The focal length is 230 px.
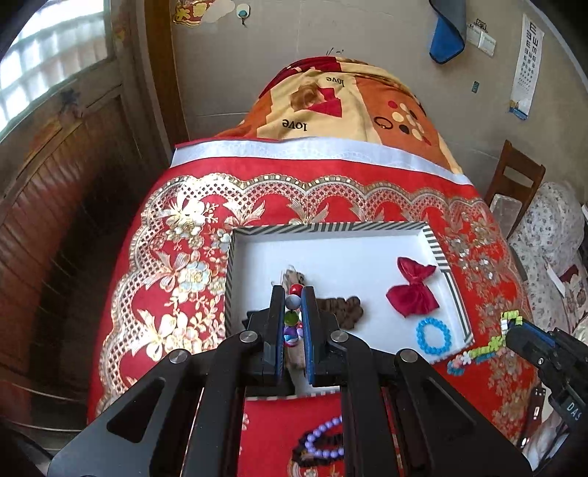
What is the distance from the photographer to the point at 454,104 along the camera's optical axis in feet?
1.794

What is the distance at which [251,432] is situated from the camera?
190 millimetres

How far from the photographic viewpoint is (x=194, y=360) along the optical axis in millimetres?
72

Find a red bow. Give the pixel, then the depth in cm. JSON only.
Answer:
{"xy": [413, 288], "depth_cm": 28.9}

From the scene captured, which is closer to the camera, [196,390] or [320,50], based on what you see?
[196,390]

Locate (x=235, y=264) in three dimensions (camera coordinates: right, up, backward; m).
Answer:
(-0.076, -0.033, -0.305)

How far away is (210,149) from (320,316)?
40.9 centimetres

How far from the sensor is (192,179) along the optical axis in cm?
38.3

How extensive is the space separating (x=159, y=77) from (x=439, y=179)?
79.2 cm

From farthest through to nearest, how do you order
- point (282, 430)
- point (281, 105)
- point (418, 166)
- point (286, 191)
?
point (281, 105) → point (418, 166) → point (286, 191) → point (282, 430)

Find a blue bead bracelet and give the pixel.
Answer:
[434, 336]

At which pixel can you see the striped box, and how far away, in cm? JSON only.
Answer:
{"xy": [331, 228], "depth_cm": 33.8}

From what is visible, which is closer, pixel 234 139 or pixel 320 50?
pixel 234 139

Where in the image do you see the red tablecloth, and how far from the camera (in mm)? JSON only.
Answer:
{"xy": [165, 257], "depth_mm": 322}

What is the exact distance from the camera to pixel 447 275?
0.971 feet

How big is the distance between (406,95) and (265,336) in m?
0.729

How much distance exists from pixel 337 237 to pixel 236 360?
0.305 metres

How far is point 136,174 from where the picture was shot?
500 mm

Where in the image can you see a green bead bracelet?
[485,347]

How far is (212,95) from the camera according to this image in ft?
1.928

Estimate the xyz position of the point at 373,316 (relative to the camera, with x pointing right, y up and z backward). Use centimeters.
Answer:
(11.3, -10.4, -28.4)

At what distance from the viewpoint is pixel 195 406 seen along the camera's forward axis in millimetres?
61

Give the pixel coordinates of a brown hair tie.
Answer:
(342, 306)
